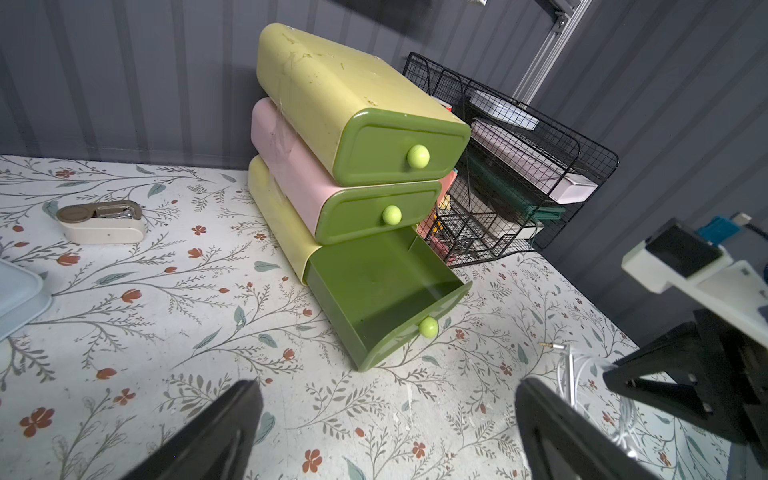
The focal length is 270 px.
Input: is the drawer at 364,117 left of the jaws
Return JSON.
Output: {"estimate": true}
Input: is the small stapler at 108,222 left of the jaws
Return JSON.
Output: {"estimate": true}
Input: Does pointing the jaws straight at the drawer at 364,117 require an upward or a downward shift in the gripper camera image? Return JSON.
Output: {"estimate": "up"}
